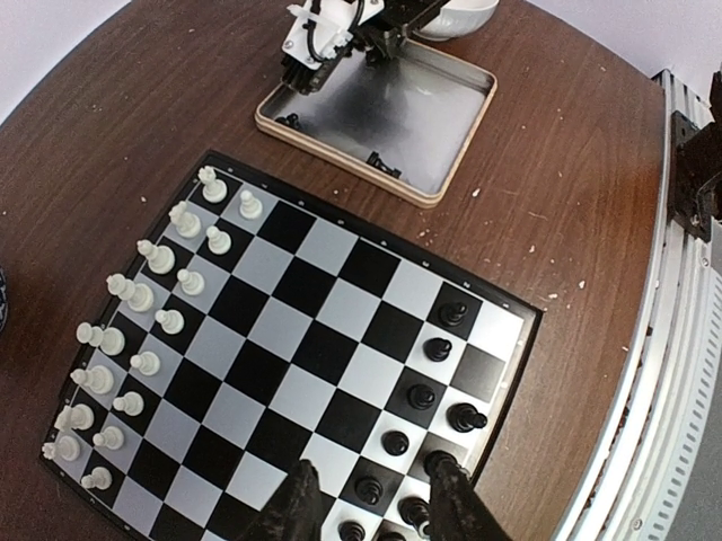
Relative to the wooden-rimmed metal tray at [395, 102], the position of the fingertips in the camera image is lower.
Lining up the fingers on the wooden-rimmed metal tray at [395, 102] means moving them 1.8cm right and 10.4cm up.
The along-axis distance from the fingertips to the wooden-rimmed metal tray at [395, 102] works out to 29.2cm.
